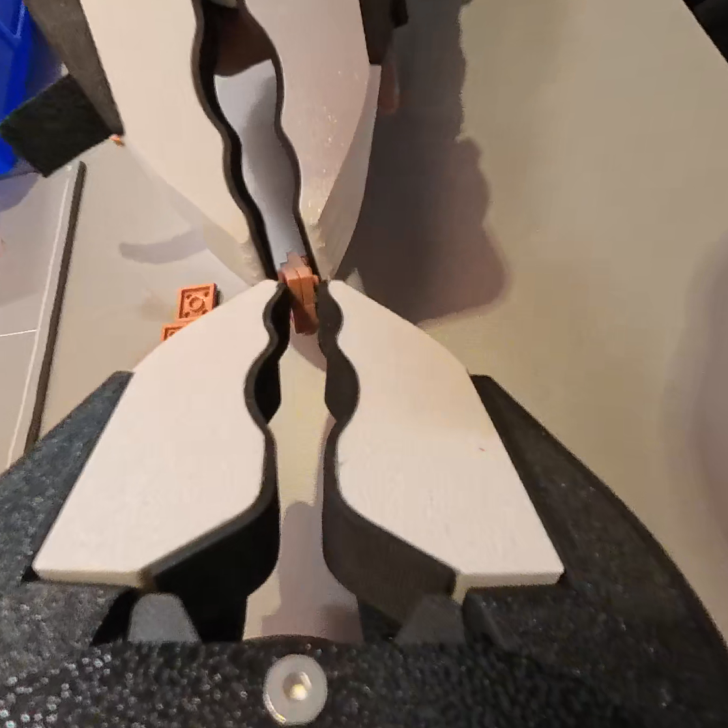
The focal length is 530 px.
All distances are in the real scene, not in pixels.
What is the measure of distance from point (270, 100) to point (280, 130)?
0.129m

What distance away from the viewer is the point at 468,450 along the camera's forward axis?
83 millimetres

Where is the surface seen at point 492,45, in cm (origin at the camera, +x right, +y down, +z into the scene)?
(5.1, -13.4, 21.9)

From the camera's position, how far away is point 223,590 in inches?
2.82

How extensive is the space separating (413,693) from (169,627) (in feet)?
0.085

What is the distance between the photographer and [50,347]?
0.693 feet

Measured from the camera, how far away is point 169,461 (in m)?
0.075

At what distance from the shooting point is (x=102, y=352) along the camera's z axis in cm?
20.7

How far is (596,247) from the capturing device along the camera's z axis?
0.183 meters

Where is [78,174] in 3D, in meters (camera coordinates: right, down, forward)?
(-0.143, -0.094, 0.240)

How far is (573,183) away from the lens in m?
0.192

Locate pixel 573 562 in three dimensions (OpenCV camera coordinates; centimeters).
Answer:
(2.5, 2.4, 6.9)

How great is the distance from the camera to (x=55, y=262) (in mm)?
223

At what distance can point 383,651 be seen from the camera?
0.054m
